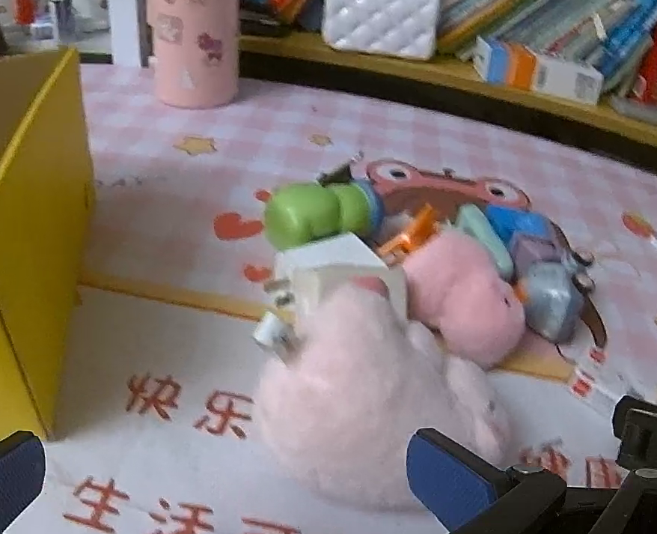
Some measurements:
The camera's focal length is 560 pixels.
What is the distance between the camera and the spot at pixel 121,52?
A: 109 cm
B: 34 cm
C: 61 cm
C
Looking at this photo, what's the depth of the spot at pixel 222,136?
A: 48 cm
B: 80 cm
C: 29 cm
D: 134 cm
A
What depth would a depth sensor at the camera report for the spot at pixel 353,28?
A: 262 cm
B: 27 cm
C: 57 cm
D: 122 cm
C
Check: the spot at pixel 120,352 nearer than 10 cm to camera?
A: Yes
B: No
B
